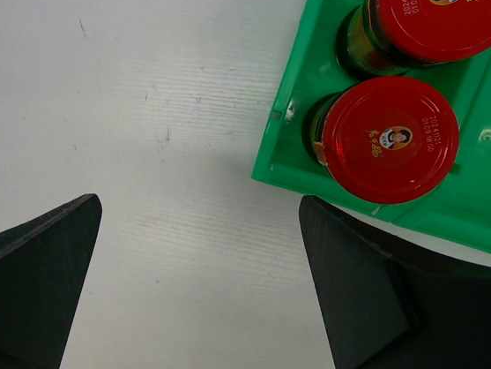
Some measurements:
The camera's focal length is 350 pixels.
I'd like to know the width of the red-capped jar at (383, 135). (Unit: centimetres)
6.5
Tell me the distance from the camera to the green tray. (Unit: centimetres)
21.7
How much distance lies between the green tray at (472, 86) and the red-capped jar at (383, 135), point to point? (Unit: centimetres)
9.7
